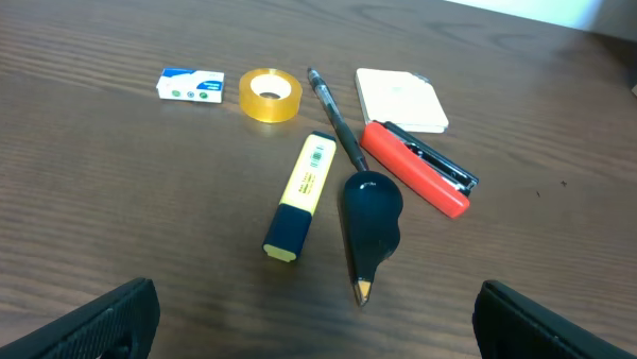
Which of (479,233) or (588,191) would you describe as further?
(588,191)

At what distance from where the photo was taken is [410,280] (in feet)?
0.77

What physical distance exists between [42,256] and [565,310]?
34.1cm

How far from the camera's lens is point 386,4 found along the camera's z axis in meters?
0.50

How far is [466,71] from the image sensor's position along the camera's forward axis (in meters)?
0.42

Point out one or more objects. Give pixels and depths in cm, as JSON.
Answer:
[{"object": "red stapler", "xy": [417, 169], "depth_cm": 27.3}, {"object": "white eraser", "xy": [191, 86], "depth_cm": 29.0}, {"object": "yellow highlighter", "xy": [302, 195], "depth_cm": 24.1}, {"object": "black pen", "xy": [331, 107], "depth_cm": 31.6}]

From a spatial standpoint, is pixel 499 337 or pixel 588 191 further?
pixel 588 191

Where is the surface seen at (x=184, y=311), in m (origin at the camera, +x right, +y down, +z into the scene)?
(-0.077, 0.075, 0.195)

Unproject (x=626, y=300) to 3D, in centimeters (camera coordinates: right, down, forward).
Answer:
(22.9, 8.9, 25.7)

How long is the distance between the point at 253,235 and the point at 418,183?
0.14 meters

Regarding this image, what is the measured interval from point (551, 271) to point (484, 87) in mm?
231

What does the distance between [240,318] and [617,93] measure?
549mm

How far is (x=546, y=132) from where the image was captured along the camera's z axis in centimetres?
37.3

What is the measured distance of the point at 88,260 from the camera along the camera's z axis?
20.2cm

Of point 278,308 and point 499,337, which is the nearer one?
point 499,337

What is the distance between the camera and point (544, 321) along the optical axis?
2.79 inches

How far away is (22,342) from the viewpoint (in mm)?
60

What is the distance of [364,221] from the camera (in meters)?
0.24
